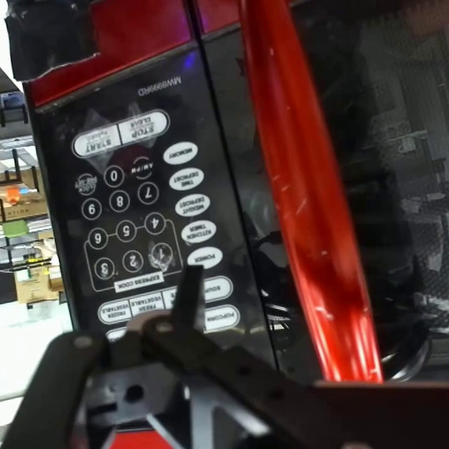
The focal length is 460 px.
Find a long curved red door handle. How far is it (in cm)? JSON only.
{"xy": [317, 226], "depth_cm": 16.4}
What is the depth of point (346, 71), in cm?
20.3
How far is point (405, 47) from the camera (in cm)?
19.9
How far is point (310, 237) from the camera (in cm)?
16.4
